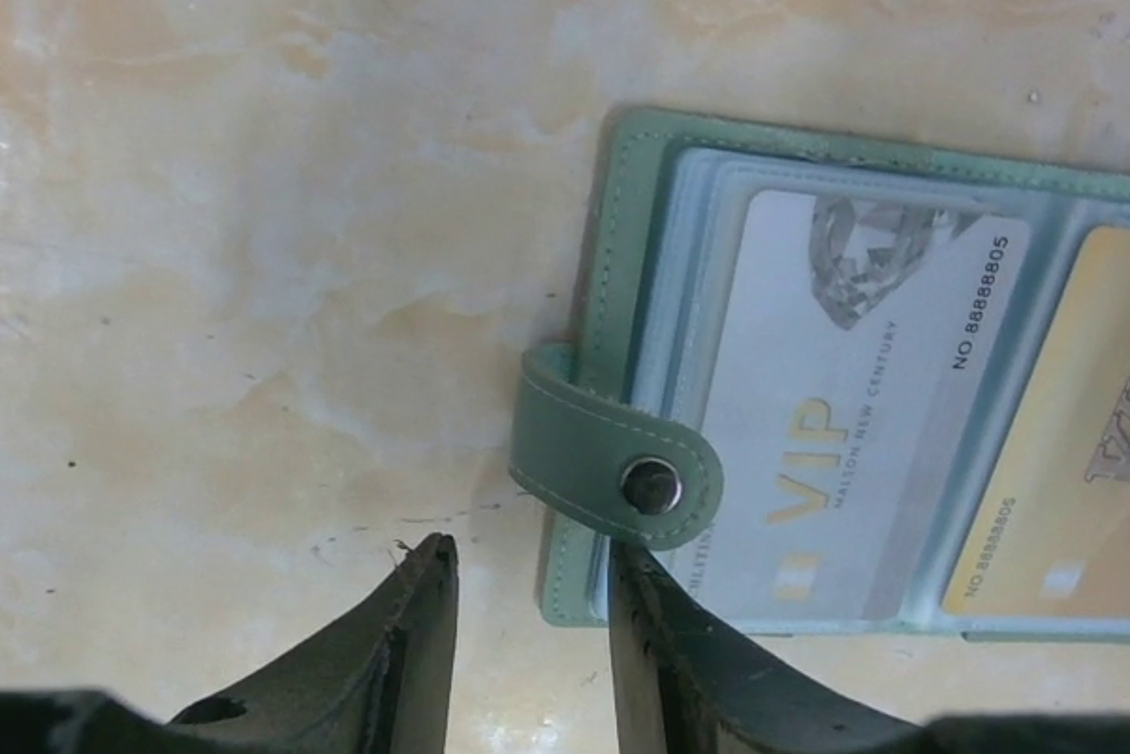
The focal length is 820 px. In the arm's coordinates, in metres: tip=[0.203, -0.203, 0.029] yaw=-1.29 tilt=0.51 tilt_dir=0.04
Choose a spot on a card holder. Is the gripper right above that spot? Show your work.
Card holder: at (591, 418)
Going straight down, the gripper lands at: (517, 510)
Gap right in the image ~ 0.009 m
Gap up in the image ~ 0.028 m
Image right, in the arm's axes = (cos(yaw), sin(yaw)) = (cos(-1.29), sin(-1.29)) = (0.277, -0.961)
Image up, in the arm's axes = (-sin(yaw), cos(yaw)) = (0.961, 0.277)
Move = gap right * image right + gap up * image up = 0.009 * (0.277, -0.961) + 0.028 * (0.961, 0.277) = (0.029, -0.001) m
Goal = tip + move = (0.203, -0.203) + (0.029, -0.001) = (0.232, -0.204) m
Distance to move = sqrt(0.029**2 + (-0.001)**2) = 0.029 m
Lined up (within 0.02 m)? 0.029 >= 0.02, so no
